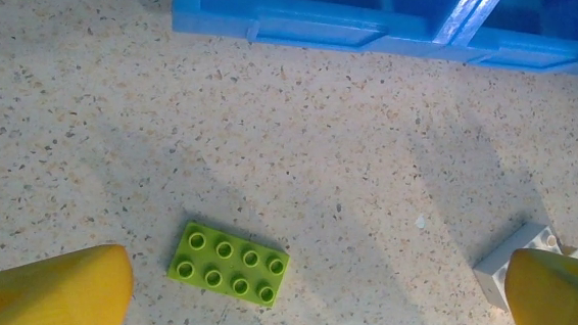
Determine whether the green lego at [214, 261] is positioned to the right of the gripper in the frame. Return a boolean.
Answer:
False
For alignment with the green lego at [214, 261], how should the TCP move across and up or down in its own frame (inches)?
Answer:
Left 2.2 in; down 3.8 in.
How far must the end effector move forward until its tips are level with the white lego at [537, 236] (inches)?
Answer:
About 6.1 in.
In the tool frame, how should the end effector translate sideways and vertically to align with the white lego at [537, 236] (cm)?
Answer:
Right 16.2 cm; down 13.2 cm.
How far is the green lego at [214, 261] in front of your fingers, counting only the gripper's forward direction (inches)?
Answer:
About 3.7 in.
